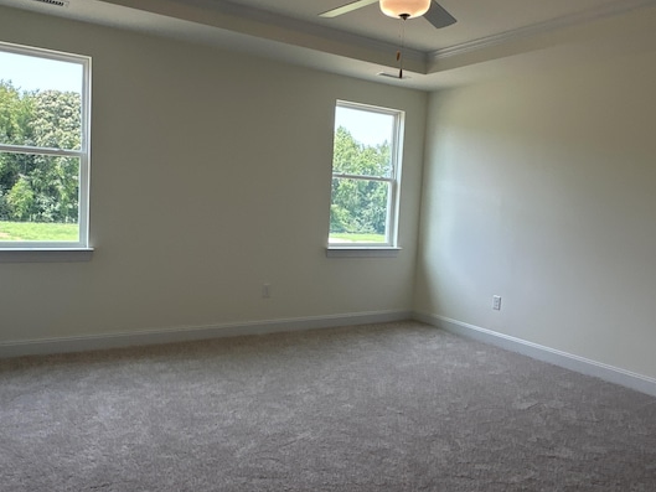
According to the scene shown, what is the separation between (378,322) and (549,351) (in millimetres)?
1739

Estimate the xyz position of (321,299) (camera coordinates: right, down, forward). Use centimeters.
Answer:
(-6, 52, 543)

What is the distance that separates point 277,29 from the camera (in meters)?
4.22

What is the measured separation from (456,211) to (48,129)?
3.70 meters

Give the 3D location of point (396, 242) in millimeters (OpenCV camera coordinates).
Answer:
(724, -40, 5880)

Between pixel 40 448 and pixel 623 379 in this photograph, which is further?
pixel 623 379

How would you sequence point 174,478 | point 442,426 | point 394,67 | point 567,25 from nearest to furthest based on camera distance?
point 174,478 < point 442,426 < point 567,25 < point 394,67

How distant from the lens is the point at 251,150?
4.86 metres

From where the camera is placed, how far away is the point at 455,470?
2.68 meters

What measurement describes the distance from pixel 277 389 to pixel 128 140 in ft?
7.33

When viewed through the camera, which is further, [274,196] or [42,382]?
[274,196]

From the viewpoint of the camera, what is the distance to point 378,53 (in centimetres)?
477

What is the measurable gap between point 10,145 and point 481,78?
395 cm

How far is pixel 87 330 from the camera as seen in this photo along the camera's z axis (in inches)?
169

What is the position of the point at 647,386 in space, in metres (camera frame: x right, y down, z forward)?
(2.32, 1.02, 4.02)

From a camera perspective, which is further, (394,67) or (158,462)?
(394,67)

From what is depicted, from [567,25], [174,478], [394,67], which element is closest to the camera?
[174,478]

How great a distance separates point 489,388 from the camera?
3913 mm

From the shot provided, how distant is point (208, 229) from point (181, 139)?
0.78 m

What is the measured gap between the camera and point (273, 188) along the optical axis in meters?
5.02

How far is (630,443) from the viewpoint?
3122mm

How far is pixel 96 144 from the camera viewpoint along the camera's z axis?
4169mm

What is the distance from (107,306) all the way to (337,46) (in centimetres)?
279
